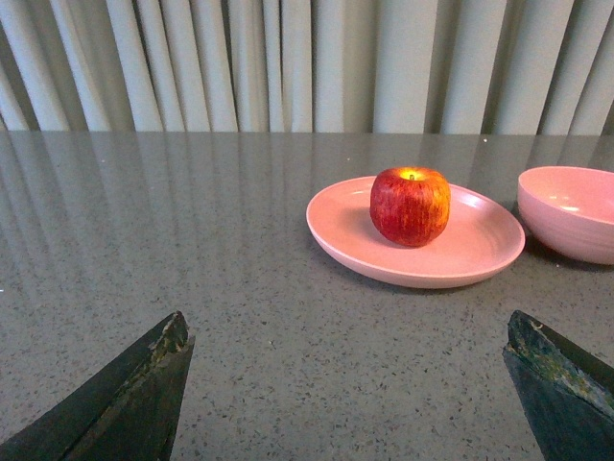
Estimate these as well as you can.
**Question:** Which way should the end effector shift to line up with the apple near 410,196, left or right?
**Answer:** right

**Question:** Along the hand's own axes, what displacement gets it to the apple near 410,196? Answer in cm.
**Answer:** 7.6 cm to the right; 6.0 cm down; 21.1 cm forward

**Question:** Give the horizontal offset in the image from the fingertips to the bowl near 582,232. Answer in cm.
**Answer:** 20.9 cm to the right

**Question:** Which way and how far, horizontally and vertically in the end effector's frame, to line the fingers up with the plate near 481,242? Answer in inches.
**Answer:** 6.0 in to the right; 4.4 in down

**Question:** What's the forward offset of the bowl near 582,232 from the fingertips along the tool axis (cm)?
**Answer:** around 18.2 cm

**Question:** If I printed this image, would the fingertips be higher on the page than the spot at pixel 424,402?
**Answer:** yes

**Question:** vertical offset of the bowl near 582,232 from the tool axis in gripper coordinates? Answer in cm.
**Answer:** 7.8 cm down

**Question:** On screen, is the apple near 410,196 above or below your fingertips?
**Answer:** above

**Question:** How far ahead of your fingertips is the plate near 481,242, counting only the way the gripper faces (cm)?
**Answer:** around 22.5 cm

